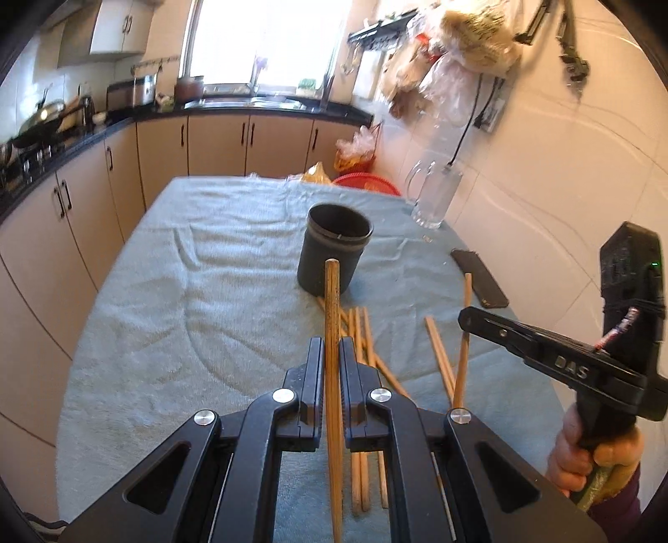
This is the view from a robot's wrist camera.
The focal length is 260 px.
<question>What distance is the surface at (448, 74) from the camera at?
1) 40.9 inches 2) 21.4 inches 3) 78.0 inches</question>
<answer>2</answer>
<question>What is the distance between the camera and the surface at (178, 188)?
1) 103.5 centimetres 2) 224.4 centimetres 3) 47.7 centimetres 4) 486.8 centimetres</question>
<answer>3</answer>
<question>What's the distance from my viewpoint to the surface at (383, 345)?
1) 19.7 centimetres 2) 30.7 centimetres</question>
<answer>2</answer>
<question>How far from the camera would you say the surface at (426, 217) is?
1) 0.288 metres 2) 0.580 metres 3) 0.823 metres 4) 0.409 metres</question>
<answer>2</answer>
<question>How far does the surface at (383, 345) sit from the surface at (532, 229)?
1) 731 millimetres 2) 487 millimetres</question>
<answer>2</answer>
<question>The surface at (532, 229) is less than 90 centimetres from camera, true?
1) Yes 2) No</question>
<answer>1</answer>
